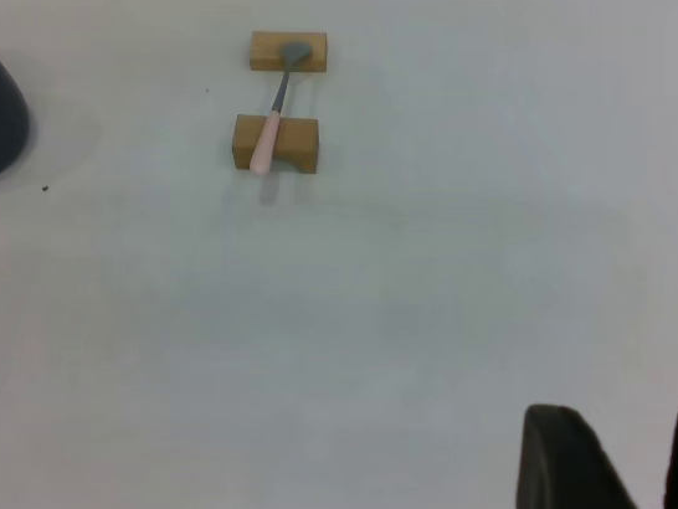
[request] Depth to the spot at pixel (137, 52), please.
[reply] 656 millimeters
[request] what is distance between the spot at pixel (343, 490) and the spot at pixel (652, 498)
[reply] 191 millimeters
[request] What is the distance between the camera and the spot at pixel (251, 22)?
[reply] 675 millimeters
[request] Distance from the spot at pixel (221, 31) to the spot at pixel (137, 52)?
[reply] 76 millimeters
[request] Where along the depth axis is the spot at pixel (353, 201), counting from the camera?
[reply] 584 millimeters
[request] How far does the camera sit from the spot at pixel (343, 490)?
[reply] 477 millimeters
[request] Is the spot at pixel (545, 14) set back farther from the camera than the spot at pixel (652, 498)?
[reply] Yes
